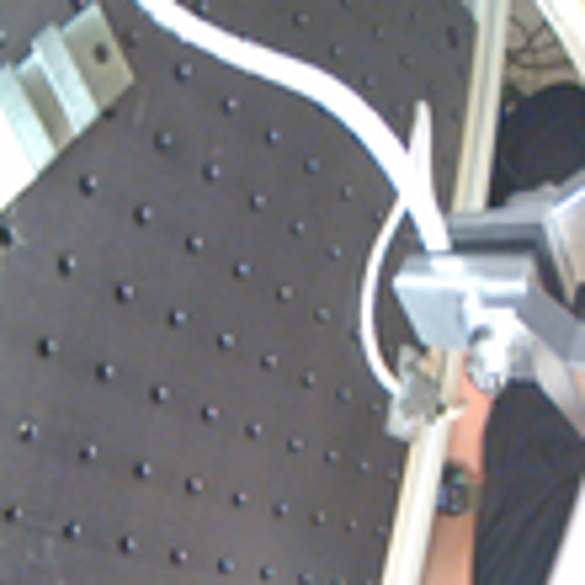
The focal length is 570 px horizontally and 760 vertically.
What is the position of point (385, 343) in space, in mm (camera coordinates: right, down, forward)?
(51, 21, 309)

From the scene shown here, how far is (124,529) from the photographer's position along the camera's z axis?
22.1 cm

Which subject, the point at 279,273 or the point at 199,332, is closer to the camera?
the point at 199,332

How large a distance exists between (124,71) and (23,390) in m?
0.10

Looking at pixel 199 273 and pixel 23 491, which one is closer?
pixel 23 491

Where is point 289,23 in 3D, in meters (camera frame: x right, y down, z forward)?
(-0.002, -0.098, 0.264)

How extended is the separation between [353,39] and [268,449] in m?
0.17

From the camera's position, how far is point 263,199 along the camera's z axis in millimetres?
258

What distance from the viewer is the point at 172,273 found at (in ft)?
0.76

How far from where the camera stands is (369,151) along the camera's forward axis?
0.978 ft

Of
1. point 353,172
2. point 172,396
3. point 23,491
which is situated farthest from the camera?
point 353,172

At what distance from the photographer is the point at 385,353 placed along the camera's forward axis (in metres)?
0.31

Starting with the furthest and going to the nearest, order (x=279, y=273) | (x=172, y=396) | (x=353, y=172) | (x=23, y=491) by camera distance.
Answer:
(x=353, y=172), (x=279, y=273), (x=172, y=396), (x=23, y=491)

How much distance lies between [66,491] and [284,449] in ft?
0.35

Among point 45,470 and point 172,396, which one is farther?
point 172,396

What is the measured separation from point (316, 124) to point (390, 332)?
0.10 m

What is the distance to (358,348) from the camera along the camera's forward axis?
29.7cm

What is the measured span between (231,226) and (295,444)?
86 millimetres

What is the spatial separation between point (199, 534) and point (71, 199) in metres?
0.12

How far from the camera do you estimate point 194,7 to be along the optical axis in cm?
23.5

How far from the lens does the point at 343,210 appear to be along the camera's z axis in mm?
288

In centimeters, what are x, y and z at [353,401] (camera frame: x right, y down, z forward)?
(3.2, 4.3, 29.6)

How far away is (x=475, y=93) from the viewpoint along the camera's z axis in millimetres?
377
